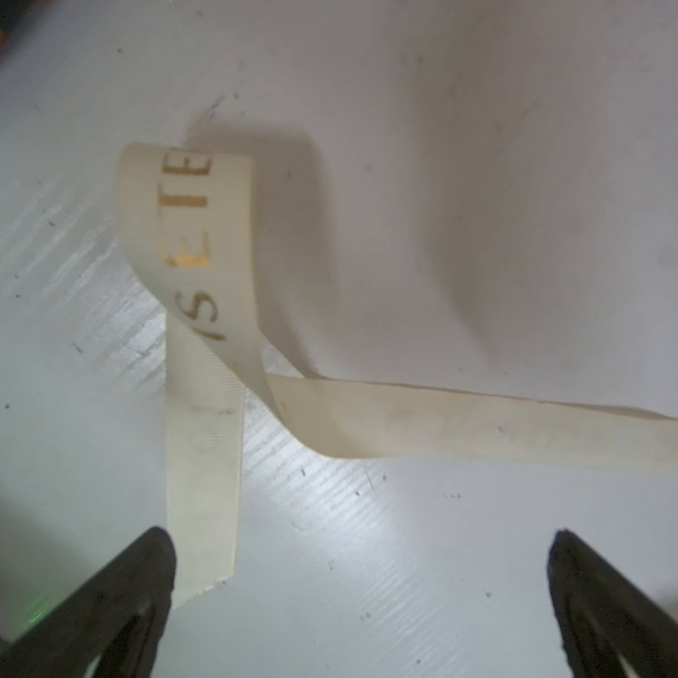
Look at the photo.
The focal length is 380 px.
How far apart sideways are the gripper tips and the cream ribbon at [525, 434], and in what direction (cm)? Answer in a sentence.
Centering the tool tip on the cream ribbon at [525, 434] calls for a sideways translation of 6 centimeters to the right.
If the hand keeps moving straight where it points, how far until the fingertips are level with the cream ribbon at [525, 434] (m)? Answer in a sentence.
To be level with the cream ribbon at [525, 434], the gripper must still advance 0.05 meters.
